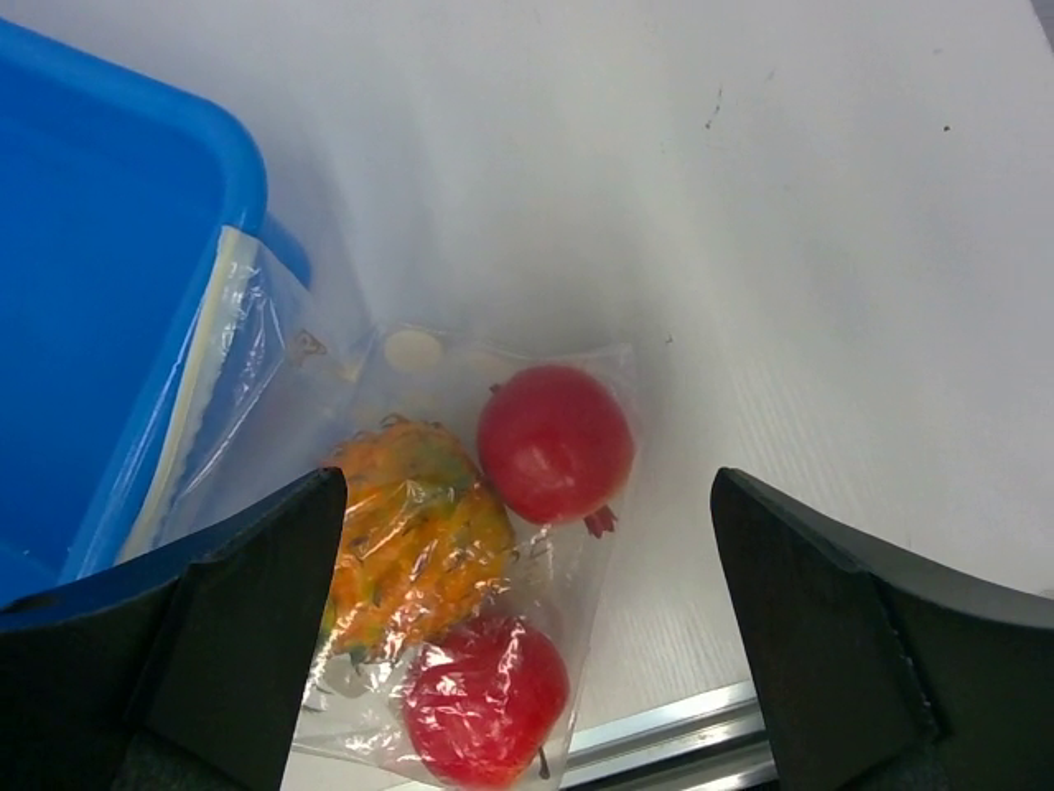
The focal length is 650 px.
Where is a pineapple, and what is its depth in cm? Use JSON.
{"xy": [425, 539], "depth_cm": 27.1}
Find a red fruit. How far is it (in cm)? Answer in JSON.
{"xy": [488, 691], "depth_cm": 28.8}
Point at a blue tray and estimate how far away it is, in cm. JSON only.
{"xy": [83, 271], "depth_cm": 39.7}
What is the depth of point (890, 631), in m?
0.077
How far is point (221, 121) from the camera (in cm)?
25.7
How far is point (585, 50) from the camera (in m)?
0.369
